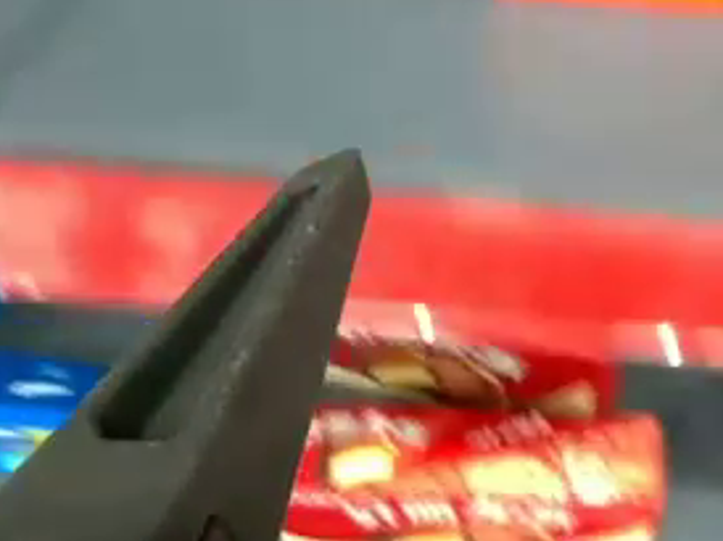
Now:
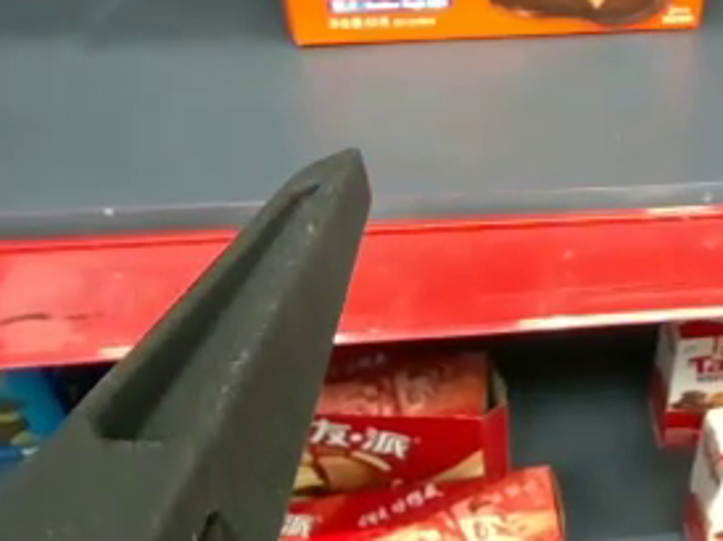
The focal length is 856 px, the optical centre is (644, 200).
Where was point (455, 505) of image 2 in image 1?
[560, 440]
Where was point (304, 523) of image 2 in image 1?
[415, 431]
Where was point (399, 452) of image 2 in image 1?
[512, 372]
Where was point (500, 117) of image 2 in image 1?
[694, 106]
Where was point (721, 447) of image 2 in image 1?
out of view
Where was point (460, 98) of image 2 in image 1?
[653, 76]
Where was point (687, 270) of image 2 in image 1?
out of view
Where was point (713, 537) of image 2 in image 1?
out of view
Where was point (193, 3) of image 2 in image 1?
out of view
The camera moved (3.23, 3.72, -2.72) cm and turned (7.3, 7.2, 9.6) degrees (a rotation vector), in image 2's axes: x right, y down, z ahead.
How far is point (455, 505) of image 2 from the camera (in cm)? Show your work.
Match in image 1: (560, 440)
Lens distortion: small
Corrected for the turn = (560, 440) rotated by (-7.3, -7.2, -9.6) degrees = (497, 589)
Parallax in y = 589 − 505 = 84 px
Pixels from centre = 589 − 200 = 389 px
Depth = (focal length × move down − pixels from centre × move ahead) / parallax = (856 × 3.72 − 389 × (-2.72)) / 84 = (3184.32 − (-1058.08)) / 84 = 4242.4 / 84 = 50.5 cm
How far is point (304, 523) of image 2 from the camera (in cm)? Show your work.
Match in image 1: (415, 431)
Lens distortion: small
Corrected for the turn = (415, 431) rotated by (-7.3, -7.2, -9.6) degrees = (337, 613)
Parallax in y = 613 − 523 = 90 px
Pixels from centre = 613 − 200 = 413 px
Depth = (focal length × move down − pixels from centre × move ahead) / parallax = (856 × 3.72 − 413 × (-2.72)) / 90 = (3184.32 − (-1123.36)) / 90 = 4307.68 / 90 = 47.9 cm
